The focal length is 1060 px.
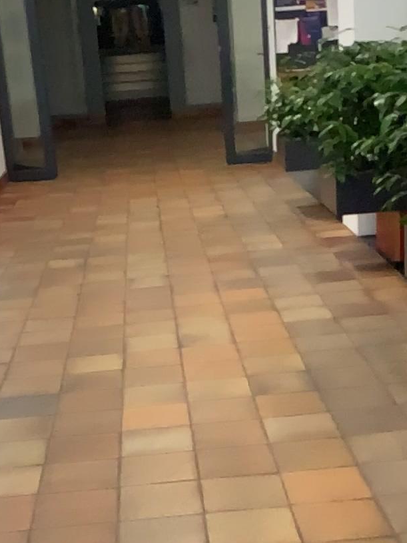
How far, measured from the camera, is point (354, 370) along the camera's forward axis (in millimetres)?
4134

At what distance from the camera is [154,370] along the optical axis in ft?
14.1

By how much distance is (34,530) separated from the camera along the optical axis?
2.95 meters

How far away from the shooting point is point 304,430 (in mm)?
3564

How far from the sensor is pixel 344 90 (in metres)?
4.17

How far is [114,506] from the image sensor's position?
3.08 m
